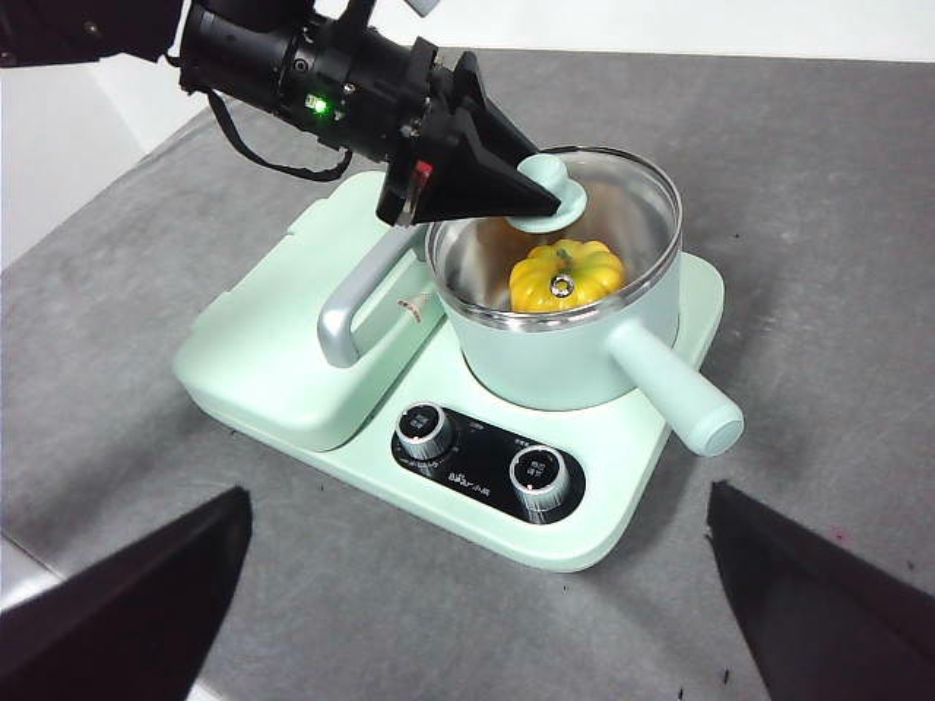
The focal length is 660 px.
quick check: the steamer near (570, 367) left or right of the tool tip
Tell me briefly.
Pretty sure it's right.

on the wrist cam picture how far up or down is the lid near (630, 199) from where the fingers aim
I need it in cm. Tell me briefly.
Just 0.9 cm up.

How far does the hand have to reach forward to get level with the lid near (630, 199) in cm? Tell me briefly.
About 32.1 cm, forward only.

Which way is the lid near (630, 199), left or right of the gripper jaws? Tell me briefly.
Right, no doubt.

